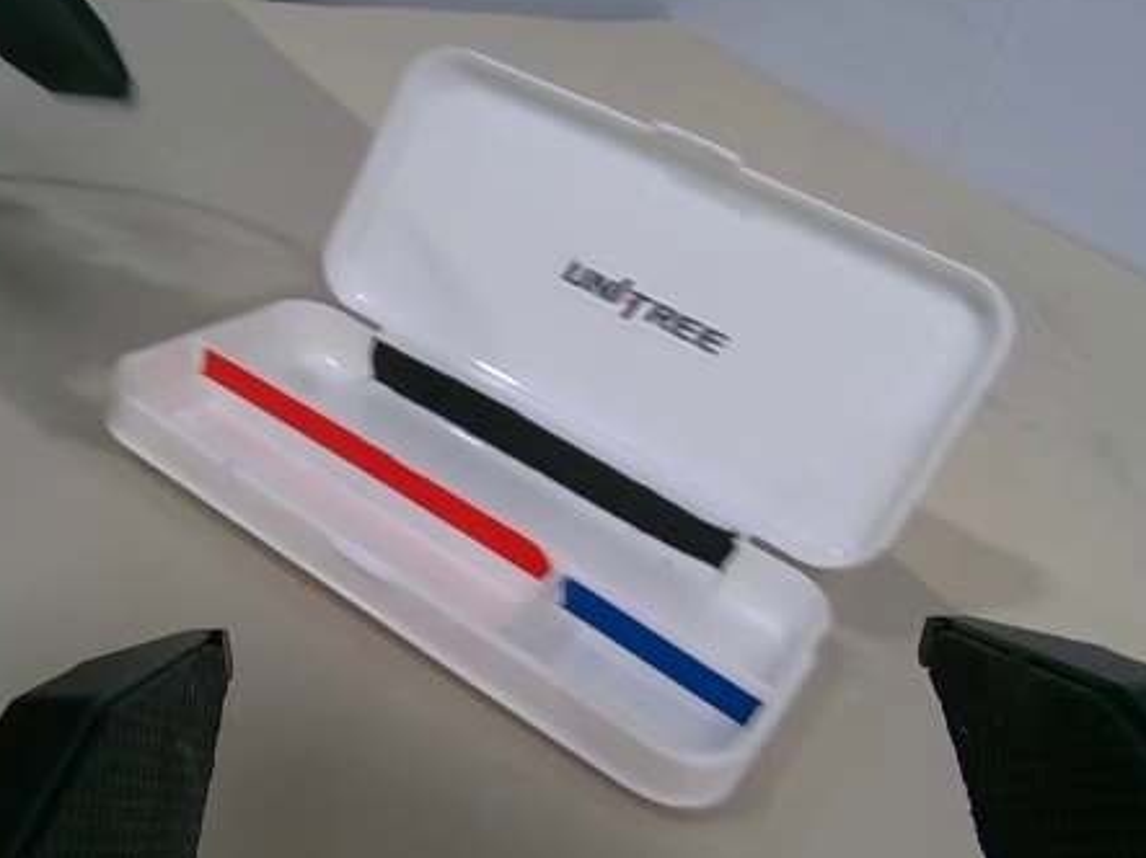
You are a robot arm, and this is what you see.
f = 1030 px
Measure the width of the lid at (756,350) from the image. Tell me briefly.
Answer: Somewhere near 8.7 cm.
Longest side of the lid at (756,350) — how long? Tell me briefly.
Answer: 19.1 cm end to end.
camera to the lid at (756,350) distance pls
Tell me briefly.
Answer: It's 27.6 cm away.
